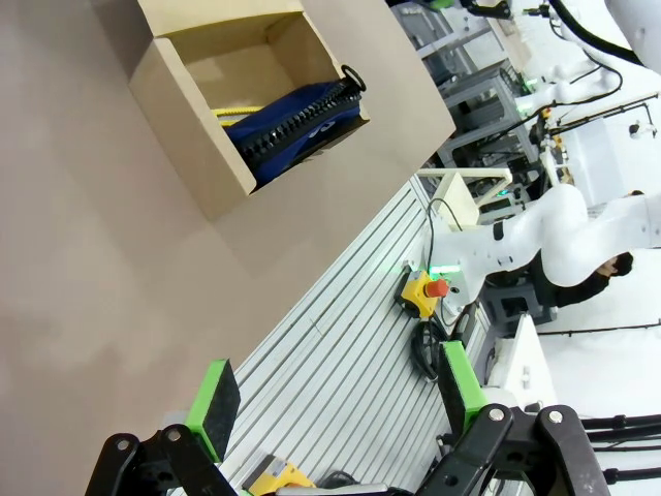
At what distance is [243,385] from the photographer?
521mm

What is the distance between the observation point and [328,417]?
617 mm

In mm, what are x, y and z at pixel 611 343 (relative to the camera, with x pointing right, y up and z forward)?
(1997, -643, 2124)

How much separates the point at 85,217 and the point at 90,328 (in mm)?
100

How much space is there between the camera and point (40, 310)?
0.814 feet

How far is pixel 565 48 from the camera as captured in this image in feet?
7.18

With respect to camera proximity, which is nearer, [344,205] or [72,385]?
[72,385]

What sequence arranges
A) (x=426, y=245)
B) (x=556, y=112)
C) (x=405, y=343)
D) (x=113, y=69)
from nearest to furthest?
(x=113, y=69), (x=405, y=343), (x=426, y=245), (x=556, y=112)

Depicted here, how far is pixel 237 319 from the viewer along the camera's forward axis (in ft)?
1.27

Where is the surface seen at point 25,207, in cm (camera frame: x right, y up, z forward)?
(-27.1, 4.1, 24.8)

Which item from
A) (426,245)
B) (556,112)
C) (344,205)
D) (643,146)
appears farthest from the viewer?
(556,112)

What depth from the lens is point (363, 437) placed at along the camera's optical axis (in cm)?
66.5

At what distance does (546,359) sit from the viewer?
2.43 metres

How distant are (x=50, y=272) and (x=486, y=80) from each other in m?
2.38

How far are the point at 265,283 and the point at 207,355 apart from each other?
4.28 inches

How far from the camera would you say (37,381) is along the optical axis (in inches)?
9.16

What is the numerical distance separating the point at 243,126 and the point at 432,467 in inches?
34.41

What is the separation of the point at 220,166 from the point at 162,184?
7.7 centimetres

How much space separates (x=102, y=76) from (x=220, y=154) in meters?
0.17

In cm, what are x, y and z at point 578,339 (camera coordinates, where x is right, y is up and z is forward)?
(184.4, -64.3, 236.2)

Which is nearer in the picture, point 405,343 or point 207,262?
point 207,262

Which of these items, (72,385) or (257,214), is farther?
(257,214)

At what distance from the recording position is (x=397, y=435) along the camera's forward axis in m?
0.74
